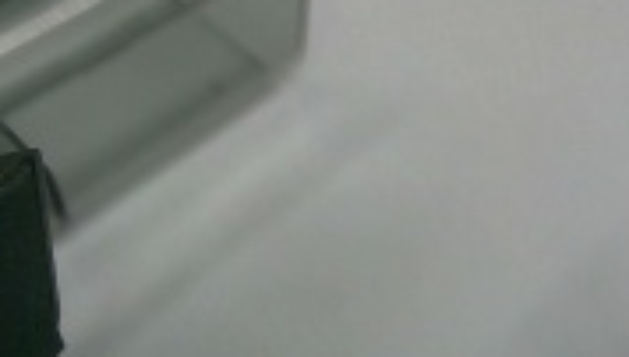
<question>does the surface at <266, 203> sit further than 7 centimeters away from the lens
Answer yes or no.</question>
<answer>Yes</answer>
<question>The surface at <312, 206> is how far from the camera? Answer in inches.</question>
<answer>6.4 inches or so.</answer>
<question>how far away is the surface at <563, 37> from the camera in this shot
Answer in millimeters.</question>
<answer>Somewhere near 196 millimeters.</answer>
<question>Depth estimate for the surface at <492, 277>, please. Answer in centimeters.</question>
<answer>I'd estimate 15.5 centimeters.</answer>
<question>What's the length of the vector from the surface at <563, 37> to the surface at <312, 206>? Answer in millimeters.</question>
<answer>Close to 85 millimeters.</answer>
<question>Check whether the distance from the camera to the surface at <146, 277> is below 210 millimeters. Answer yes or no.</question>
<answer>Yes</answer>
